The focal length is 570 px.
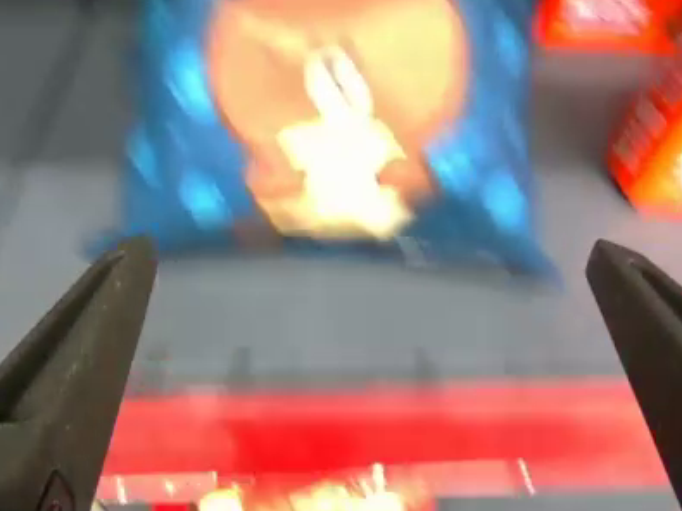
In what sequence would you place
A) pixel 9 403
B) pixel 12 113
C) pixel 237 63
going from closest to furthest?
pixel 9 403
pixel 237 63
pixel 12 113

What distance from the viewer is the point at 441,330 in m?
0.23

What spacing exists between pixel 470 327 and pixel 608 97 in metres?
0.21

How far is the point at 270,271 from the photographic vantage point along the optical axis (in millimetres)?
241

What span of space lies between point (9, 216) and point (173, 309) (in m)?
0.10

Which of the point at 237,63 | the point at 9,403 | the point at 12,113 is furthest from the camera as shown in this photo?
the point at 12,113

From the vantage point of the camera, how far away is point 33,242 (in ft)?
0.82

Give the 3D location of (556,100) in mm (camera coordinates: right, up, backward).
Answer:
(131, 94, -347)

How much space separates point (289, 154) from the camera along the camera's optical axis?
19.7cm

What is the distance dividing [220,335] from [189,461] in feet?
0.17

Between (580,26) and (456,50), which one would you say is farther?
(580,26)

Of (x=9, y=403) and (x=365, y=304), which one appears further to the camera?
(x=365, y=304)

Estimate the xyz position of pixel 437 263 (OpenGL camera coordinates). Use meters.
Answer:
(0.042, -0.004, -0.249)

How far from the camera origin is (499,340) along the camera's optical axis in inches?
8.80

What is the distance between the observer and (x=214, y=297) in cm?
23.0

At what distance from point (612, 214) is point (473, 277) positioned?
8.8 centimetres

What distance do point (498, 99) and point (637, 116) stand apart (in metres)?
0.11

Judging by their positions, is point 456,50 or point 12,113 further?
point 12,113

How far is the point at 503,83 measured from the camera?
0.669 ft

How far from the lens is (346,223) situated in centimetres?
20.7

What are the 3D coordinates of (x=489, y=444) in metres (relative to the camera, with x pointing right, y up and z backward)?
(0.059, -0.075, -0.222)

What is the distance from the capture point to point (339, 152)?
197 millimetres

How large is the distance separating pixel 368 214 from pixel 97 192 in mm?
147
